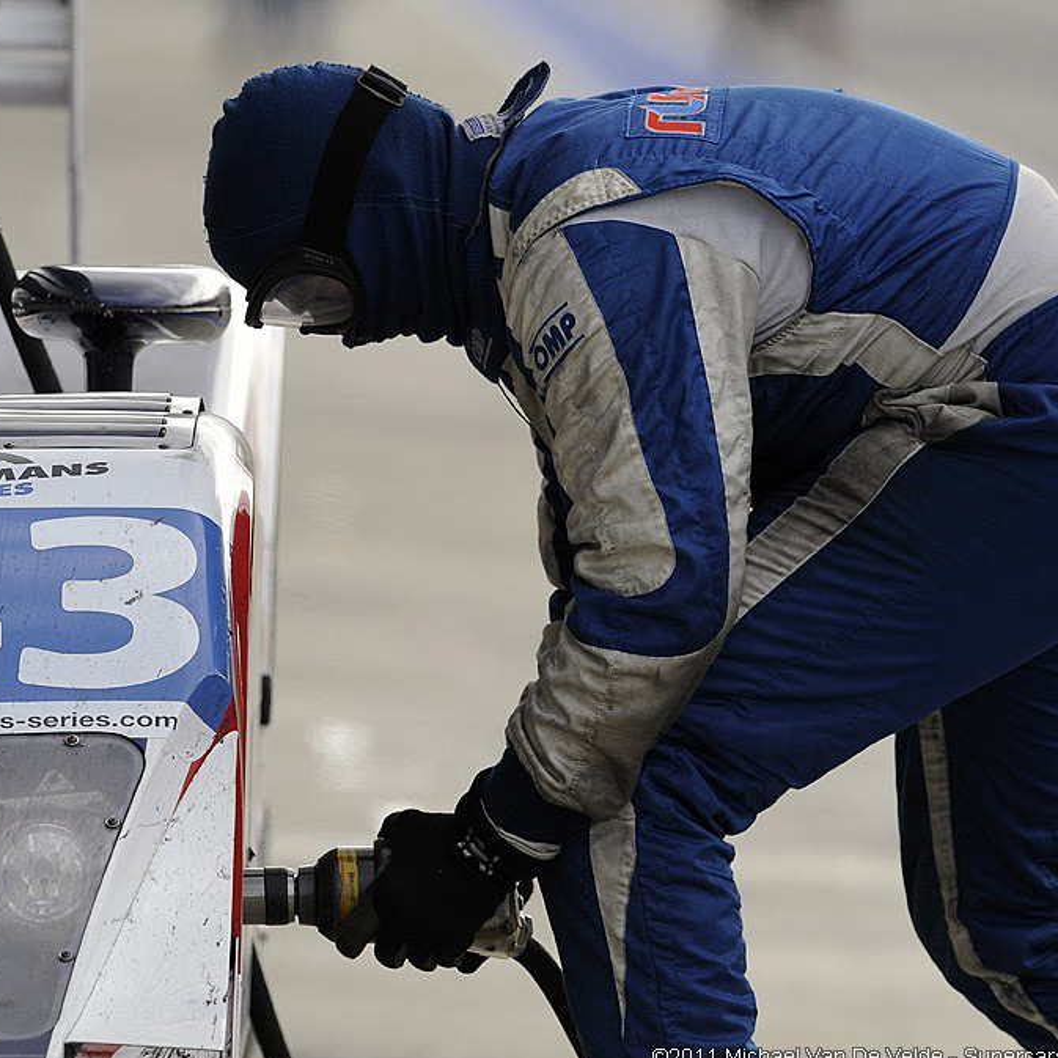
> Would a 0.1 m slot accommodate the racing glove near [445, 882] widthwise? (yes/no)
No
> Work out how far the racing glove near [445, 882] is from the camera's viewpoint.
2.57 m
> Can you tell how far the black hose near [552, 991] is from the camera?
2.81 m
